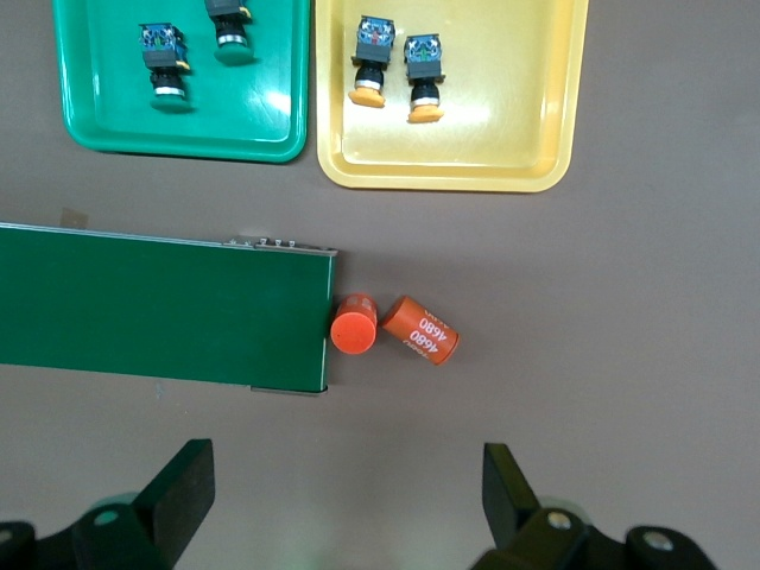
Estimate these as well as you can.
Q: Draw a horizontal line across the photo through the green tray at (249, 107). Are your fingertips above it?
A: No
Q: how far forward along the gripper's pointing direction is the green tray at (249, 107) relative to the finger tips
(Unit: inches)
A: 14.1 in
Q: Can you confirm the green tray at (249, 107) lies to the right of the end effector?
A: No
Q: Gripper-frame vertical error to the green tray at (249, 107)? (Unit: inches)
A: 8.4 in up
